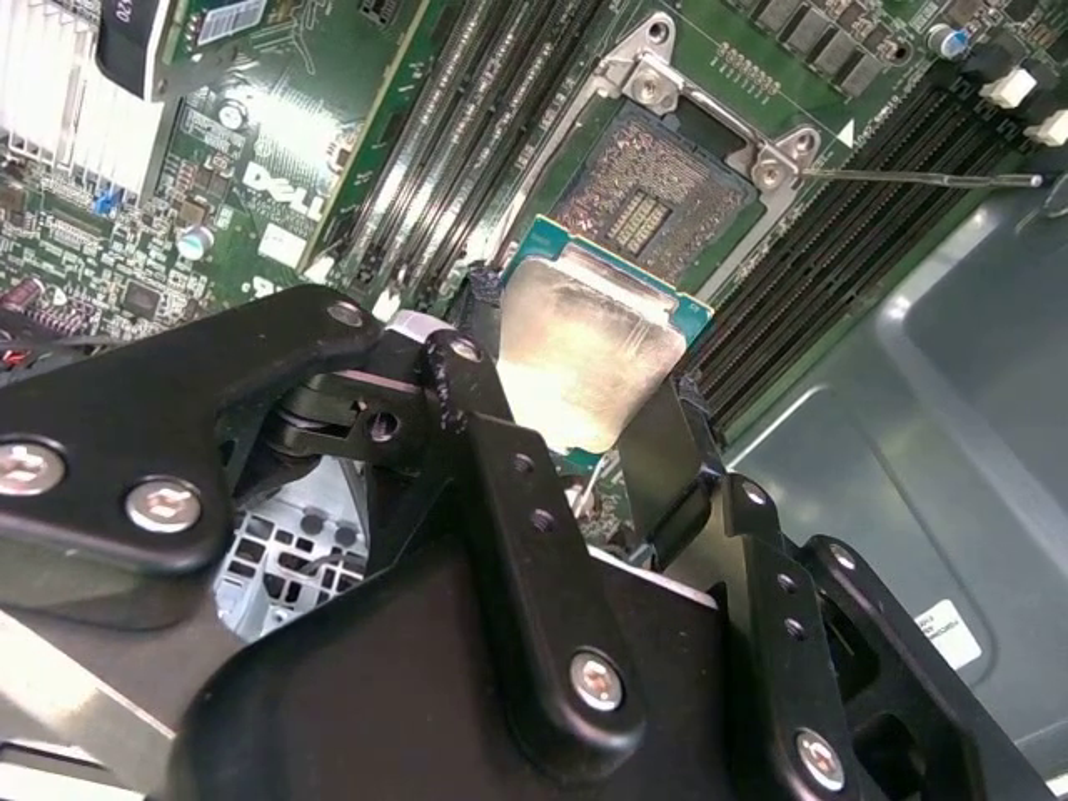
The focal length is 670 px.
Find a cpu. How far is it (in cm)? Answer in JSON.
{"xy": [589, 369], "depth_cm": 14.7}
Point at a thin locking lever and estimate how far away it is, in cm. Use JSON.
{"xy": [920, 177], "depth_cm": 19.8}
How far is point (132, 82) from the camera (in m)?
0.13
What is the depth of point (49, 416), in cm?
6.2
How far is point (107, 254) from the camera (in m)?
0.22
